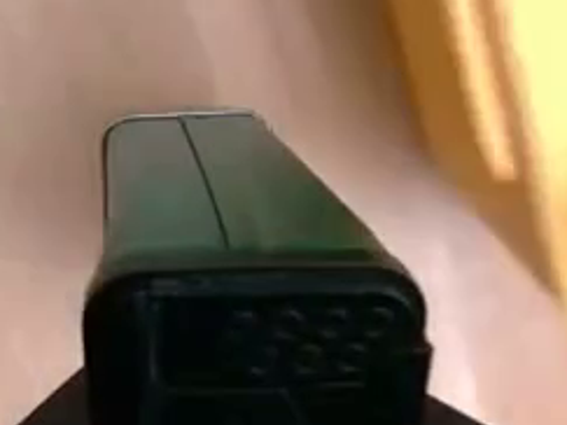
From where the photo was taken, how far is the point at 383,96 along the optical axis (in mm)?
192

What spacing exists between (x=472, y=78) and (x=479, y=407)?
0.116 metres

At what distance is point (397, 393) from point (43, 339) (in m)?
0.138

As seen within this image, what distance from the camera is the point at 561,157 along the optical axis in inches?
7.99

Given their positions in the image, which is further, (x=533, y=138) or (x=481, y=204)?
(x=481, y=204)

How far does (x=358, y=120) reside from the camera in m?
0.192

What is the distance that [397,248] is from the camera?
7.98 inches

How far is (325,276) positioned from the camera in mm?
70

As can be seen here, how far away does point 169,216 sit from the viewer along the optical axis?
8.2cm

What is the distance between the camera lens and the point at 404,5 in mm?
170

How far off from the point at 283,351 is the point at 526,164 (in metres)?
0.070

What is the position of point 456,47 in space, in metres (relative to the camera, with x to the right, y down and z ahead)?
(0.028, -0.028, 0.139)

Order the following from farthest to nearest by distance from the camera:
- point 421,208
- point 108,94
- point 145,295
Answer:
1. point 421,208
2. point 108,94
3. point 145,295

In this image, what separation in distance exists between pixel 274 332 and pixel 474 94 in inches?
3.17

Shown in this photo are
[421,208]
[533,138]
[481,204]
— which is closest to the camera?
[533,138]

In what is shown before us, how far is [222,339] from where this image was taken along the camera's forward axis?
0.068 meters

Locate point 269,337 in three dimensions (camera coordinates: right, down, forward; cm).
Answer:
(-0.1, 1.1, 6.9)

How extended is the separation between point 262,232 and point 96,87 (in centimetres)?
11.1

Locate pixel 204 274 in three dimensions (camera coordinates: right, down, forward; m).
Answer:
(-0.007, 0.006, 0.068)

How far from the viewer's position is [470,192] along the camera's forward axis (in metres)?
0.162

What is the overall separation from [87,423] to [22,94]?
0.117 meters

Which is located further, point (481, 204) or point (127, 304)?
point (481, 204)

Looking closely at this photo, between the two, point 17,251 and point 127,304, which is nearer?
point 127,304
